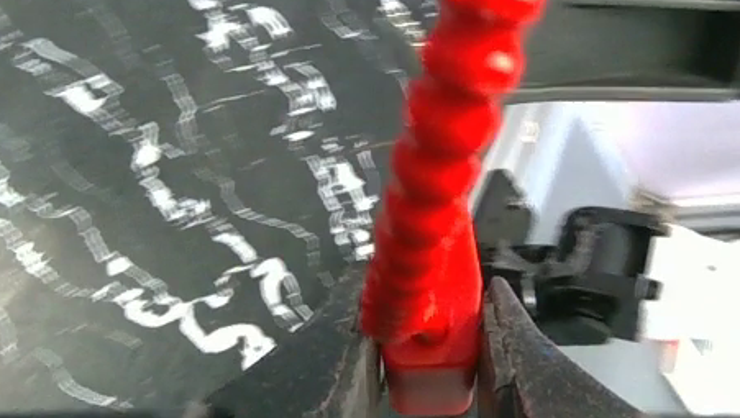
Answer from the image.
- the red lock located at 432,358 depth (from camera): 11.3 cm
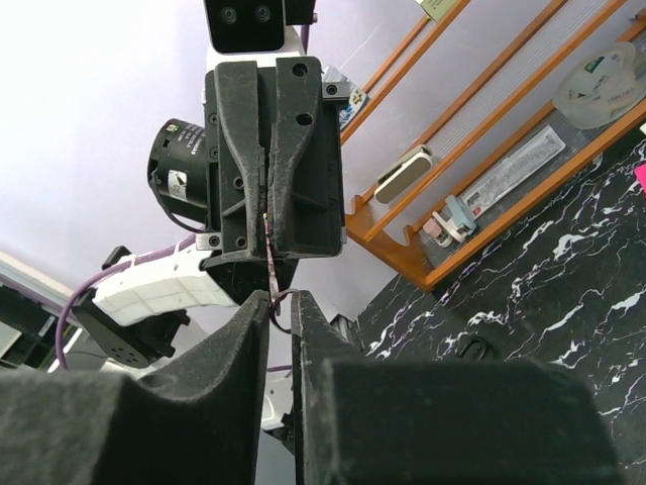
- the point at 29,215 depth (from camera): 80.1 cm
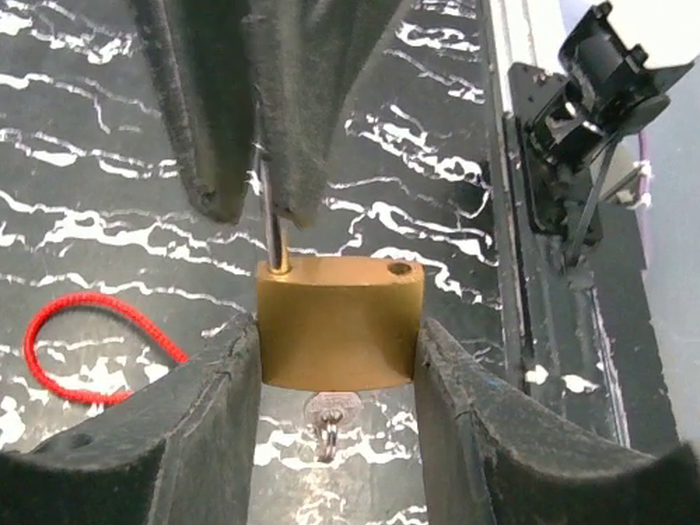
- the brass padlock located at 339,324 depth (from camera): 13.4 cm
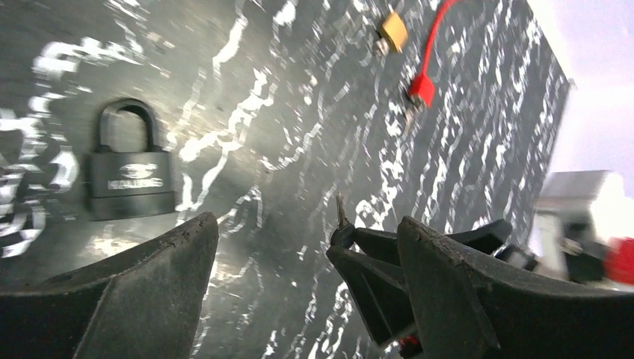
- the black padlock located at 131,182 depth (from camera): 22.7 cm
